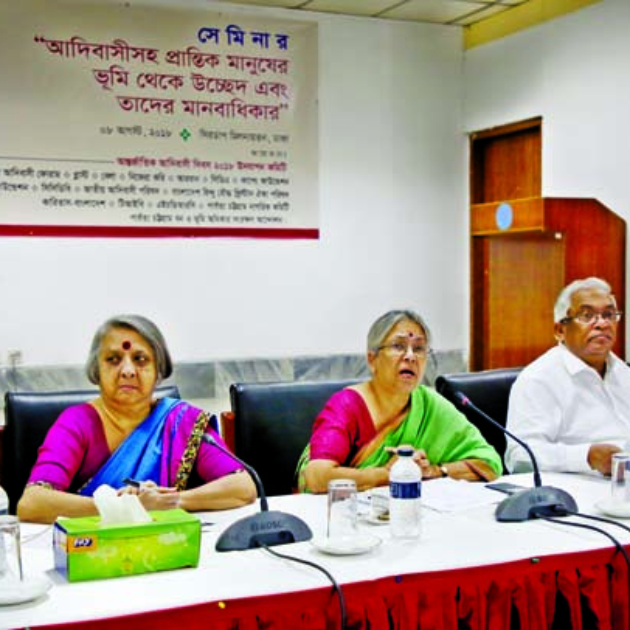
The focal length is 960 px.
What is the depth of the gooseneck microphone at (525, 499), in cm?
212.1
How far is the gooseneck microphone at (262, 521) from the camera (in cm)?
191.4
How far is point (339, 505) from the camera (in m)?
2.00
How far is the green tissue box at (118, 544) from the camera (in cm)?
172.4
